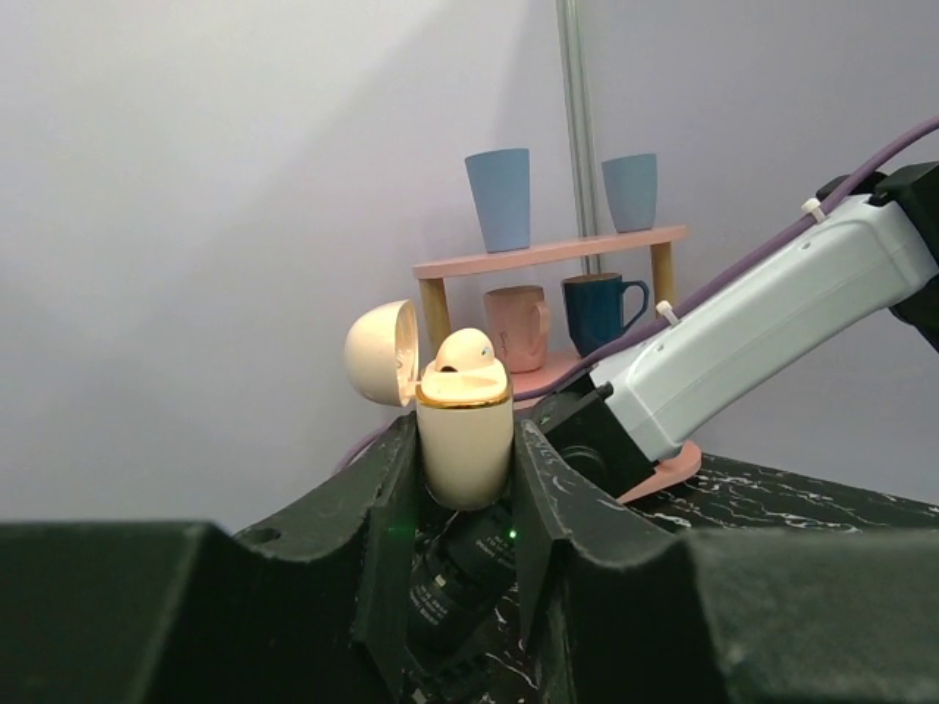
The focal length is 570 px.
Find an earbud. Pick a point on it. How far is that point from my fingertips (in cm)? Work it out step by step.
Where the fingertips would meet: at (464, 431), depth ≈ 14.9 cm
Earbud: at (467, 348), depth ≈ 12.8 cm
Forward = object depth - fingertip depth = 12.8 - 14.9 = -2.1 cm
Right of the fingertips ≈ 0.1 cm
Down from the fingertips ≈ -2.1 cm
Straight-line distance = √(forward² + right² + down²) = √((-2.1)² + 0.1² + (-2.1)²) = 3.0 cm
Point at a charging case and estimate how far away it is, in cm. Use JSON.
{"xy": [461, 396], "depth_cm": 12.3}
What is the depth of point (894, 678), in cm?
2.9
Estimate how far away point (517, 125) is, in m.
0.95
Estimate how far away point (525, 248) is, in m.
0.78
